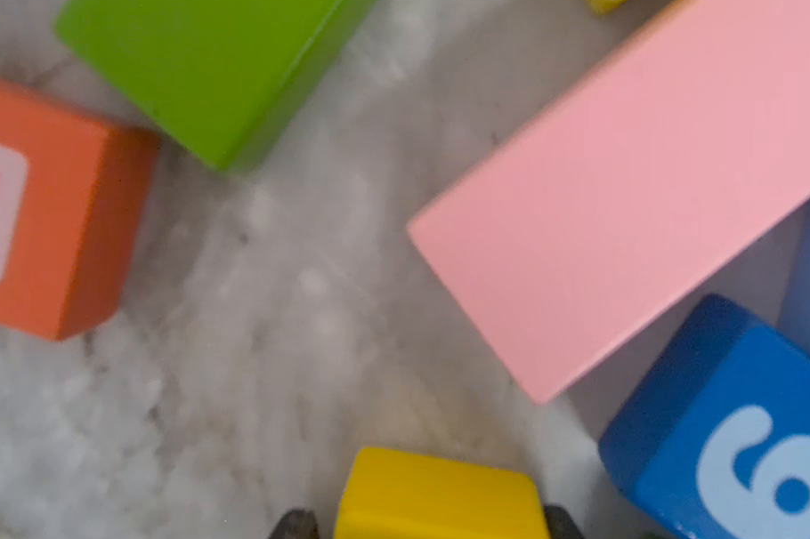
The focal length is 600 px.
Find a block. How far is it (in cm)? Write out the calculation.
Pixel: (747, 95)
Edge pixels: (587, 75), (732, 257)
Size in pixels = sqrt((732 - 587)**2 + (257 - 75)**2) = 233 px
Actual size ~ 2.8 cm
Depth = focal length * actual size / size in pixels = 600 * 2.8 / 233 = 7.2 cm
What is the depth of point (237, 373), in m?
0.09
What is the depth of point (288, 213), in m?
0.09
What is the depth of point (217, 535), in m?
0.10
